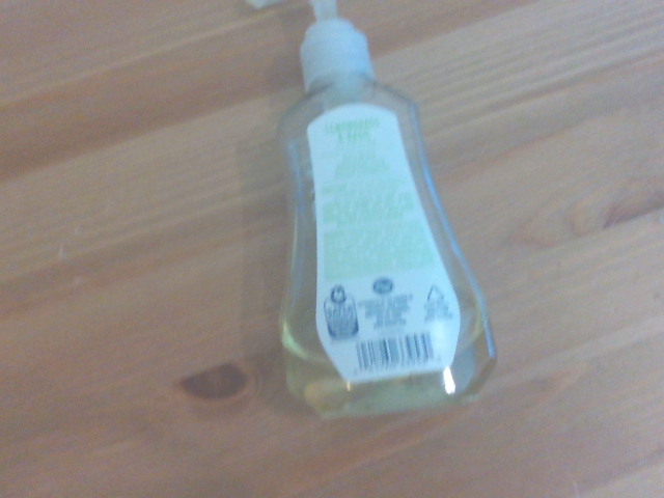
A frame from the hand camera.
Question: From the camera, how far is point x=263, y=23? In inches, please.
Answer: 10.5

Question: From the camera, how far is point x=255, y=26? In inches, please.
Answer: 10.5

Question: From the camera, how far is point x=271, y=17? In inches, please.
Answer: 10.6

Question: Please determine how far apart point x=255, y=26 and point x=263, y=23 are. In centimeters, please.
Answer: 0.3

